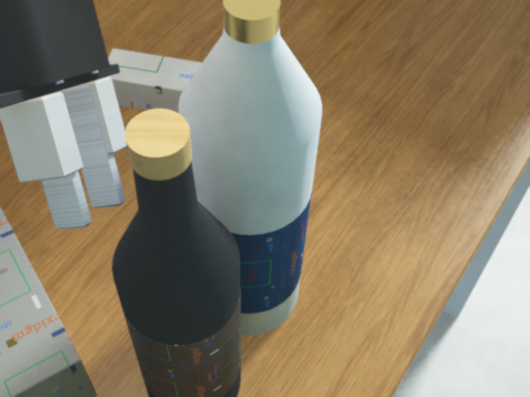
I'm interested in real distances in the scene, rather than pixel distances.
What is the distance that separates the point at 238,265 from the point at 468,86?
0.463 metres

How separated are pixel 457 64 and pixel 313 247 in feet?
0.994

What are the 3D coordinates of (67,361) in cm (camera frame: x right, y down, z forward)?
(-14.1, 11.6, 50.1)

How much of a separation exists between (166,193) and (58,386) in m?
0.243

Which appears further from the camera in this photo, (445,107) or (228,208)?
(445,107)

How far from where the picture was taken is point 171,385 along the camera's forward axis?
0.481m

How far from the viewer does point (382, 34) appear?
0.824 metres

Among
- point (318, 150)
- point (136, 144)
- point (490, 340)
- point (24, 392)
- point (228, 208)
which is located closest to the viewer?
point (136, 144)

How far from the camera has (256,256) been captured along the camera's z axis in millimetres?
492

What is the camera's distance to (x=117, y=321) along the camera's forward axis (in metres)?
0.598

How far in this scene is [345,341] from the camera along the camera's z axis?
0.593 m

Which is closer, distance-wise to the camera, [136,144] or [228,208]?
[136,144]

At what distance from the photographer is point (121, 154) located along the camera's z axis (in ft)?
2.318

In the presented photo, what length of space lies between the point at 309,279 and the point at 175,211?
29.4 centimetres

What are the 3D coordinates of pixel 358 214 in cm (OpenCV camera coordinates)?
(9.0, 1.5, 67.0)

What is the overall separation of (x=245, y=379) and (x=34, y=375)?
166 millimetres

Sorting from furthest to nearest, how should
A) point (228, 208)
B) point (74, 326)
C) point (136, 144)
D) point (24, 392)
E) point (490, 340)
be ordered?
point (490, 340), point (74, 326), point (24, 392), point (228, 208), point (136, 144)

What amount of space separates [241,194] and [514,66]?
493 millimetres

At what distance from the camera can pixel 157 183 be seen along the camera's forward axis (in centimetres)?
33.4

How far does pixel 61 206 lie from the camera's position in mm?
387

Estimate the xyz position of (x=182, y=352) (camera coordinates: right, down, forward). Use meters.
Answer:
(-0.051, 0.095, 0.435)

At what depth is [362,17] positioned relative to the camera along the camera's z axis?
0.840 m
